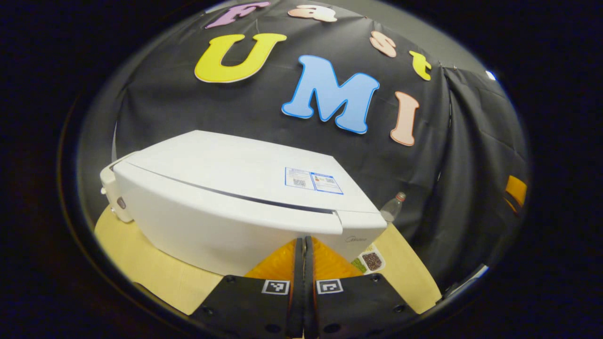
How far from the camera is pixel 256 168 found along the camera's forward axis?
0.721 ft

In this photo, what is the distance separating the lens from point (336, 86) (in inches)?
19.64

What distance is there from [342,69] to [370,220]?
0.64 metres

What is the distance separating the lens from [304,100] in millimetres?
507

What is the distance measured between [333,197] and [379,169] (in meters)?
0.57

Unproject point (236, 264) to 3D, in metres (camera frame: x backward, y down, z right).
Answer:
(-0.173, 0.157, -0.098)

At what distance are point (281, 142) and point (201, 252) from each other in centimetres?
48.7

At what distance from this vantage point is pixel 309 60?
43.5cm

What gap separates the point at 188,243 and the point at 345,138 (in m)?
0.62

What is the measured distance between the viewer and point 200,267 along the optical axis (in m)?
0.19

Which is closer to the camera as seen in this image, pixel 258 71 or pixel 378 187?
pixel 258 71

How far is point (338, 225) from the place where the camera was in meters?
0.15

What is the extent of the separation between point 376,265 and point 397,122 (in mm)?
703

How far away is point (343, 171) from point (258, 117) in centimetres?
38.3

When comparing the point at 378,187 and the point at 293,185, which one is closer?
the point at 293,185

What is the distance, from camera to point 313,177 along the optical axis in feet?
0.80

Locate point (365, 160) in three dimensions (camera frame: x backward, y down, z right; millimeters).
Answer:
(-635, -66, 292)

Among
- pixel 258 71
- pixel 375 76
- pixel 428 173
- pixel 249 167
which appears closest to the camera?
pixel 249 167

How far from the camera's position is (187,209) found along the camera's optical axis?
115 mm

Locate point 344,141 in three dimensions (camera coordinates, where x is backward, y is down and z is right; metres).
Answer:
(-0.594, -0.152, 0.180)

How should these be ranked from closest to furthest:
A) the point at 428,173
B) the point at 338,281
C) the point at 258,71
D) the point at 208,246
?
the point at 338,281 → the point at 208,246 → the point at 258,71 → the point at 428,173

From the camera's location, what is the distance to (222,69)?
0.37 metres

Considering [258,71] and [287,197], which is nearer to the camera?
[287,197]
